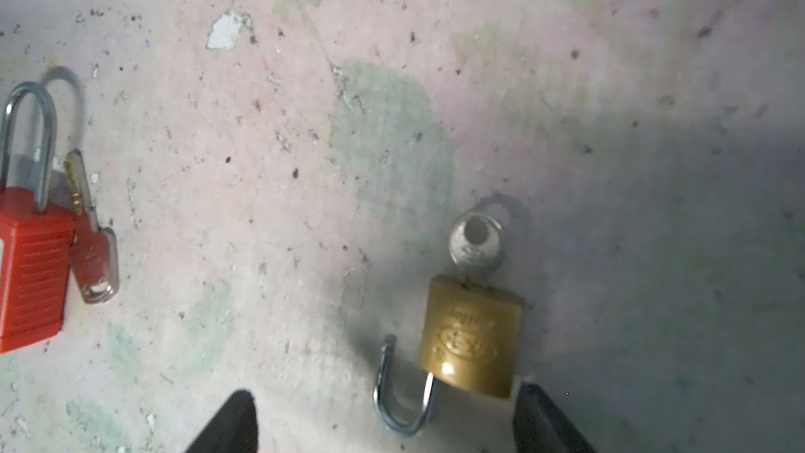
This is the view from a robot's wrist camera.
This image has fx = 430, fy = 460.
With depth held fixed, what translation aligns the gripper with the key seen at (x=473, y=243)? Roughly is fine. Write numbers in words. -> one inch right; one inch up
The small brass padlock seen at (x=473, y=336): nearer than 2.3 inches to the end effector's fingertips? -> yes
